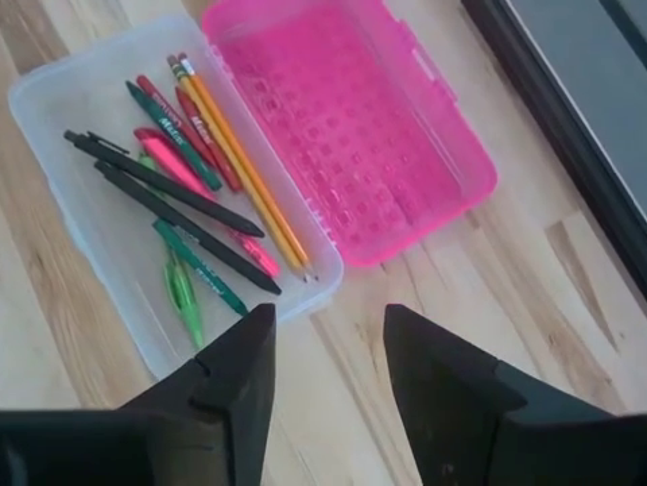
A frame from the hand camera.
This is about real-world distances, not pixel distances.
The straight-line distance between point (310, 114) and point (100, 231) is 173 mm.
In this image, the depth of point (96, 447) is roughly 34 mm.
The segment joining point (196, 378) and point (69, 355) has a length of 247 mm.
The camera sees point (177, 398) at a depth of 60 mm.
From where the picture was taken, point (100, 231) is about 280 mm away.
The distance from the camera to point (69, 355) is 263 mm.
